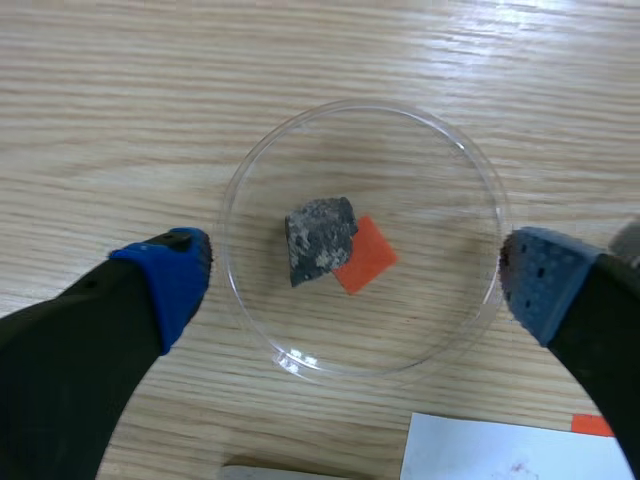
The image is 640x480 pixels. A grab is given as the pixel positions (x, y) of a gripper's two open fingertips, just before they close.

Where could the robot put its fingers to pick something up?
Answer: [[258, 218], [386, 256]]

